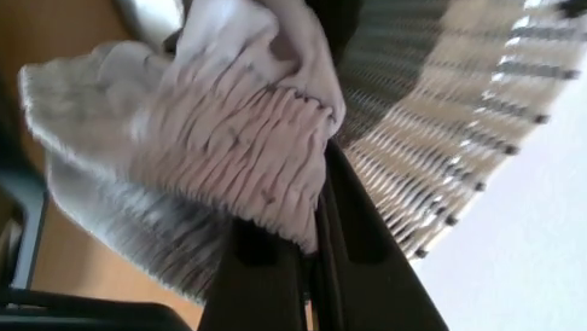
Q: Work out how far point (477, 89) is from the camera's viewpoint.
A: 36.0 centimeters
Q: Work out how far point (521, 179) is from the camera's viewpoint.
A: 71.2 centimeters
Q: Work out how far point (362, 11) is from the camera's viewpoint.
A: 50.0 centimeters
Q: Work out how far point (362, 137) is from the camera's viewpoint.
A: 43.8 centimeters
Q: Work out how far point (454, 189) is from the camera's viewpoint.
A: 33.4 centimeters
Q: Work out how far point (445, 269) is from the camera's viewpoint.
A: 76.9 centimeters
